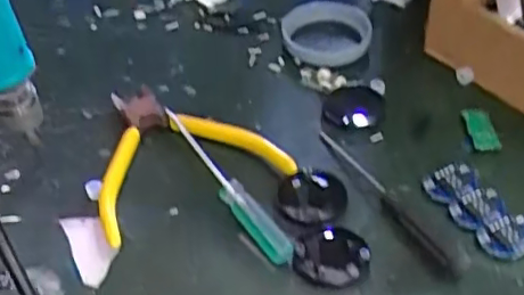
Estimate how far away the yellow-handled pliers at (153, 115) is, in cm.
37.7
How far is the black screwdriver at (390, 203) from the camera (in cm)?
35.3
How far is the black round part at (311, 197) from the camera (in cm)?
35.7
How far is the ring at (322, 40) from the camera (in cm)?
43.1
